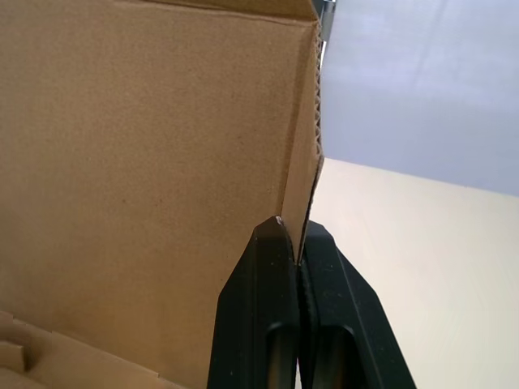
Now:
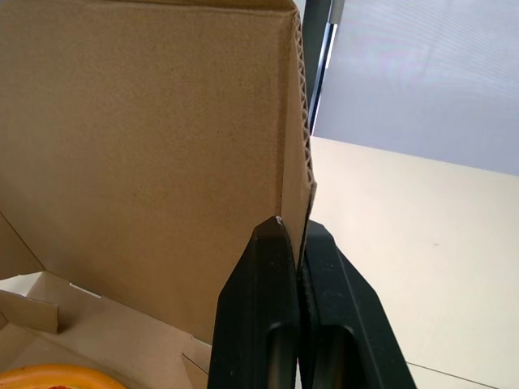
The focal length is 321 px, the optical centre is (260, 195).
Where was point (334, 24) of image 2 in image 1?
[325, 39]
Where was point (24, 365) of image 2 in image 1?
out of view
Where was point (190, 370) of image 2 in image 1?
out of view
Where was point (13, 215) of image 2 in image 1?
out of view
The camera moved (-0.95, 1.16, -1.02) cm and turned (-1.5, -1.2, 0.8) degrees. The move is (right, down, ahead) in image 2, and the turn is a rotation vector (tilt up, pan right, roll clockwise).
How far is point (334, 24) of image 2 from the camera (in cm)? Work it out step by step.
Same point in image 1: (325, 39)
Lens distortion: small
Corrected for the turn = (325, 39) rotated by (1.5, 1.2, -0.8) degrees = (331, 27)
Parallax in x = 331 − 334 = -3 px, too small to triangulate
Depth ≈ 60.7 cm
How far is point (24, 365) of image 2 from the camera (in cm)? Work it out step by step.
Same point in image 1: out of view, so can't triangulate
Depth ≈ 21.8 cm
